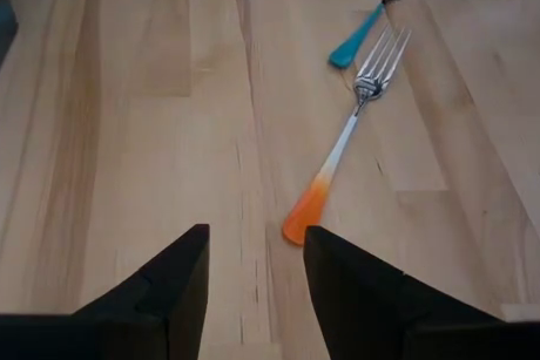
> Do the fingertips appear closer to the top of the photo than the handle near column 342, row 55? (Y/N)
N
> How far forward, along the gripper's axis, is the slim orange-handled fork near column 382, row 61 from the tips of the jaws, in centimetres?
around 24.3 cm
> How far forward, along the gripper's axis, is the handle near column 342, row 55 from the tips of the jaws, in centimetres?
around 24.0 cm
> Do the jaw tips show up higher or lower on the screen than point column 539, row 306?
higher
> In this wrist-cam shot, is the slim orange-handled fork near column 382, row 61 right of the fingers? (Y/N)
Y
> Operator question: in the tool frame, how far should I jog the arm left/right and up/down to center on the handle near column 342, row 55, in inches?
right by 3.3 in, then up by 1.8 in
